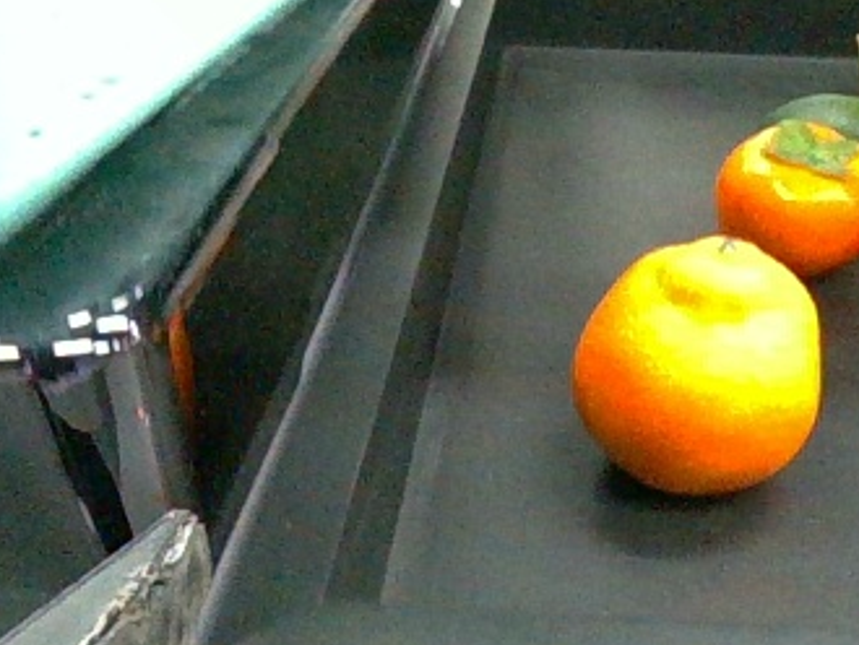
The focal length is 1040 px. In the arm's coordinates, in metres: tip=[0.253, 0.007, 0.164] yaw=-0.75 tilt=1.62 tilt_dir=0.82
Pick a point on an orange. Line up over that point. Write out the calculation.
Orange: at (696, 362)
Spot straight below the gripper: below the image
Offset right in the image ≈ 0.051 m
Offset up in the image ≈ 0.222 m
Image right, in the arm's axes = (cos(yaw), sin(yaw)) = (cos(-0.75), sin(-0.75)) = (0.732, -0.682)
Image up, in the arm's axes = (-sin(yaw), cos(yaw)) = (0.682, 0.732)
Move = offset right × image right + offset up × image up = 0.051 × (0.732, -0.682) + 0.222 × (0.682, 0.732) = (0.189, 0.128) m
New position = tip + move = (0.253, 0.007) + (0.189, 0.128) = (0.442, 0.135) m
Length of the move = √(0.189² + 0.128²) = 0.228 m
Lined up to begin with (within 0.02 m)? 0.228 ≥ 0.02, so no
